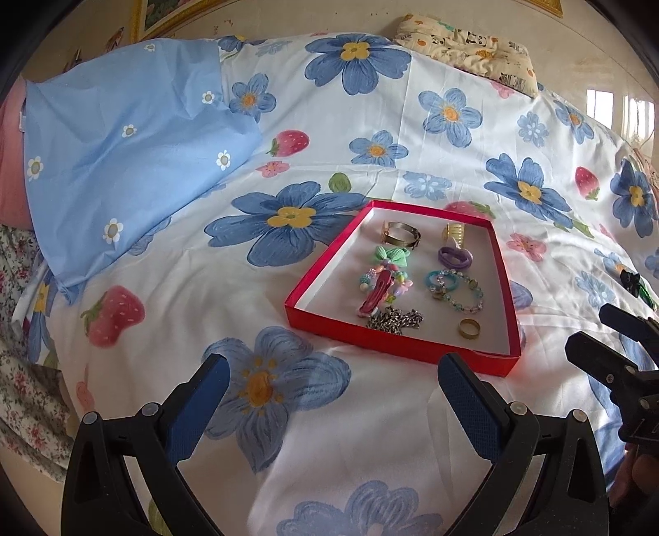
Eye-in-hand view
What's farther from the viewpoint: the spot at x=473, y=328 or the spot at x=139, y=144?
spot at x=139, y=144

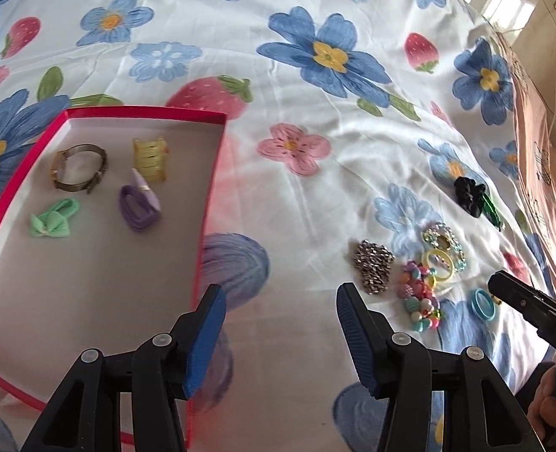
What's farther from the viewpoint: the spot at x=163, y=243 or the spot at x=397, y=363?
spot at x=163, y=243

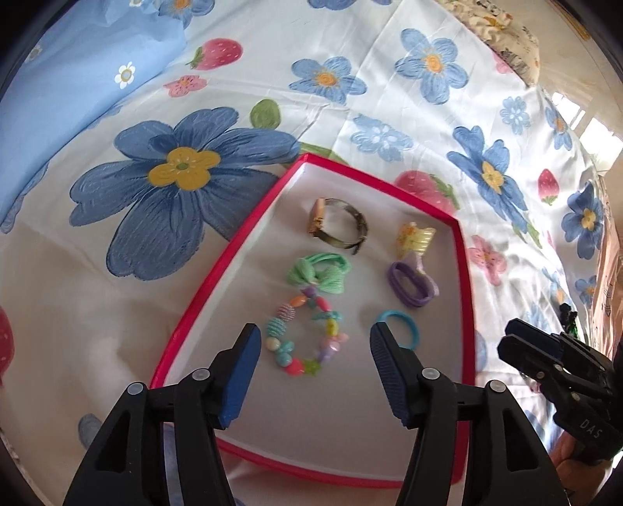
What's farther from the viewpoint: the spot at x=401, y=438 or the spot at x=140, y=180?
spot at x=140, y=180

